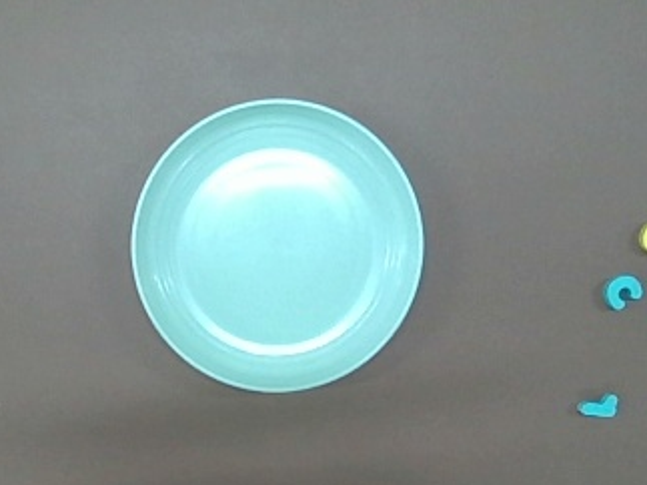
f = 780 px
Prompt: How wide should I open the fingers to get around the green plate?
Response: 19.6 centimeters

